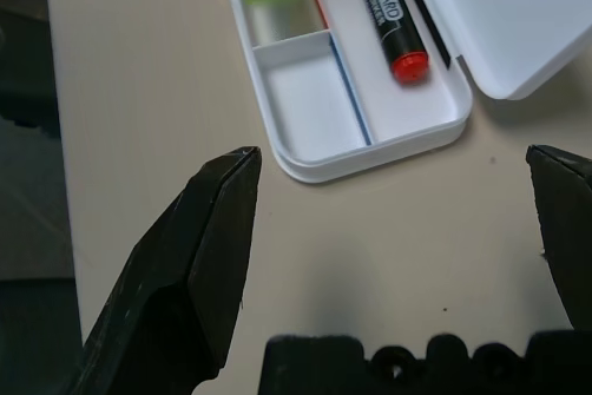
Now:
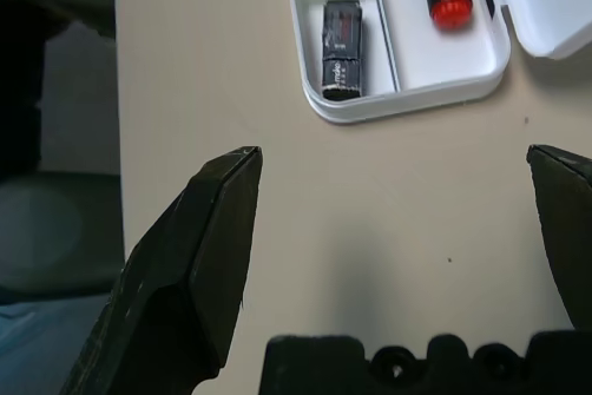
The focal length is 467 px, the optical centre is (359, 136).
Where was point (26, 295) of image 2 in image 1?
out of view
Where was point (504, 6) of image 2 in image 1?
[459, 57]
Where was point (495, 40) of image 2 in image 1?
[455, 89]
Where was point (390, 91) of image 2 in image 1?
[362, 146]
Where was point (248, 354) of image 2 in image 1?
out of view
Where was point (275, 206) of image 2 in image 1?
[256, 278]
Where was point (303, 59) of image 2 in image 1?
[271, 121]
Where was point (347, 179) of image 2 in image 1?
[329, 239]
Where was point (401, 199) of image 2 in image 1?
[387, 253]
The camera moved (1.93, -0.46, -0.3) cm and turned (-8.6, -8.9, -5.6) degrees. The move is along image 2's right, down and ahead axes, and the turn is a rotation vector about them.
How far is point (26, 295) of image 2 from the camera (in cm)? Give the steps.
Match in image 1: out of view, so can't triangulate
Depth by eye ≈ 31.7 cm
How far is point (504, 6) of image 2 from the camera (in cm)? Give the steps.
Match in image 1: (459, 57)
Lens distortion: small
Corrected for the turn = (459, 57) rotated by (8.6, 8.9, 5.6) degrees = (555, -9)
Disparity in x = 555 − 504 = 51 px
Pixels from centre = 555 − 359 = 196 px
Depth = (focal length × move right − pixels from centre × move ahead) / disparity = (467 × 1.93 − 196 × (-0.3)) / 51 = (901.31 − (-58.8)) / 51 = 960.11 / 51 = 18.8 cm
